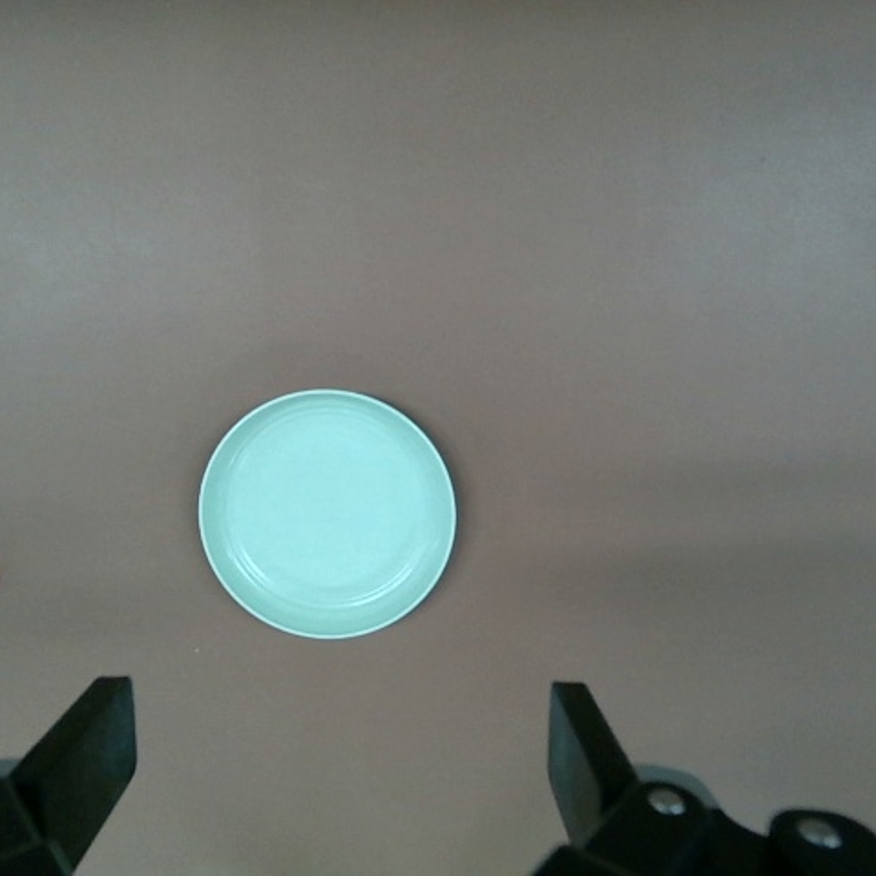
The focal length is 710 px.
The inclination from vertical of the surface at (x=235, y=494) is 69°.
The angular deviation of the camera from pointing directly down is 9°.
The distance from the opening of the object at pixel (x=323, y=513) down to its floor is 1.7 centimetres.
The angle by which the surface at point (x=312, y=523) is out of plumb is 89°.
